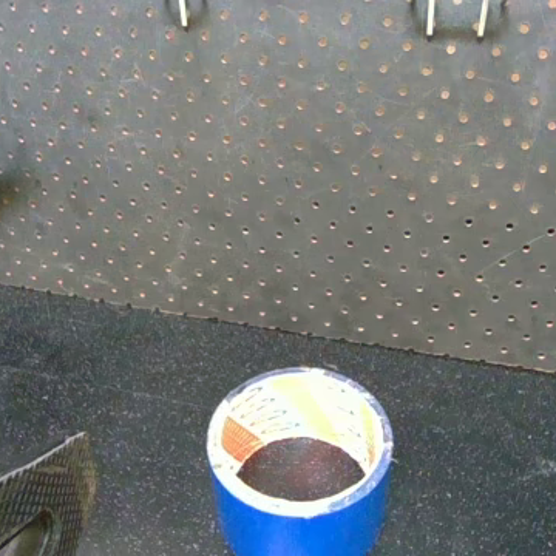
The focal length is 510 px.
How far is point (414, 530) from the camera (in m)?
0.254
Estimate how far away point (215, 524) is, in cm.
25.4
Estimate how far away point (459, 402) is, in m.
0.332
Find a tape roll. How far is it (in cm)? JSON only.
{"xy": [298, 402], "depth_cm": 28.9}
